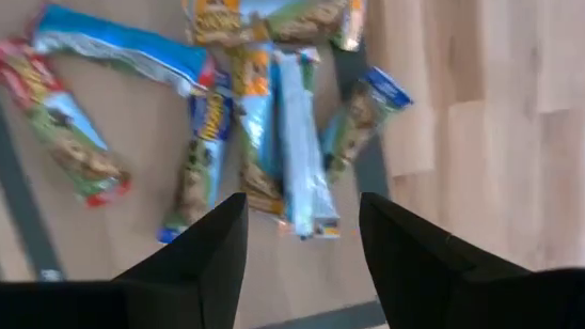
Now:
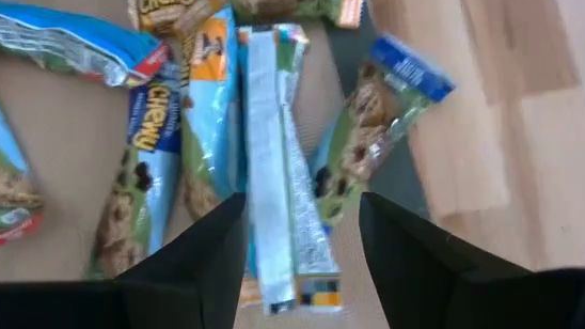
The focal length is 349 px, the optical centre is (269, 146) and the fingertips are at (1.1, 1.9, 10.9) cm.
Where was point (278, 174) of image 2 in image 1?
[307, 165]
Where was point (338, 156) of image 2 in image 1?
[338, 146]
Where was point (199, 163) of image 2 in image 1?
[253, 154]
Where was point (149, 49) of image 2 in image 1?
[203, 61]
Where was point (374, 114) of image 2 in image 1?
[363, 120]
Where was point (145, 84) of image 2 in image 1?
[206, 94]
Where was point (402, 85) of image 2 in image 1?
[383, 100]
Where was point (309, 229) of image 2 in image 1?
[322, 194]
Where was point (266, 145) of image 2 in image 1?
[300, 147]
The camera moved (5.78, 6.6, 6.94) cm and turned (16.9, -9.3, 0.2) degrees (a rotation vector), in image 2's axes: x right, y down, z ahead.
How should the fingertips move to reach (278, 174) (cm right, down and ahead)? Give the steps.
Same point in image 1: (307, 165)
Lens distortion: small
With the camera's turn undone = (307, 165) rotated by (-16.9, 9.3, -0.2) degrees = (371, 276)
Disparity in y = 276 - 174 = 102 px
Pixels from centre = 276 - 146 = 130 px
Depth = (focal length × move down - pixels from centre × move ahead) / disparity = (349 × 6.6 - 130 × 6.94) / 102 = (2303.4 - 902.2) / 102 = 1401.2 / 102 = 13.7 cm
Right of the camera = (x - centre x) × depth / focal length = (278 - 269) × 13.7 / 349 = 0.4 cm
Down from the camera = (y - centre y) × depth / focal length = (174 - 146) × 13.7 / 349 = 1.1 cm
Offset = (right, down, depth) - fingertips = (0.4, 1.1, 13.7) - (1.1, 1.9, 10.9) = (-0.7, -0.8, 2.8) cm
Would closing now pinch that exact spot? no
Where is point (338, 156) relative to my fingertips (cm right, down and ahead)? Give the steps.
Same point in image 1: (338, 146)
Lens distortion: small
With the camera's turn undone = (338, 146) rotated by (-16.9, 9.3, -0.2) degrees = (405, 255)
Disparity in y = 255 - 156 = 99 px
Pixels from centre = 255 - 146 = 109 px
Depth = (focal length × move down - pixels from centre × move ahead) / disparity = (349 × 6.6 - 109 × 6.94) / 99 = (2303.4 - 756.46) / 99 = 1546.94 / 99 = 15.6 cm
Right of the camera = (x - centre x) × depth / focal length = (338 - 269) × 15.6 / 349 = 3.1 cm
Down from the camera = (y - centre y) × depth / focal length = (156 - 146) × 15.6 / 349 = 0.4 cm
Offset = (right, down, depth) - fingertips = (3.1, 0.4, 15.6) - (1.1, 1.9, 10.9) = (2.0, -1.5, 4.7) cm
Would closing now pinch that exact spot? no
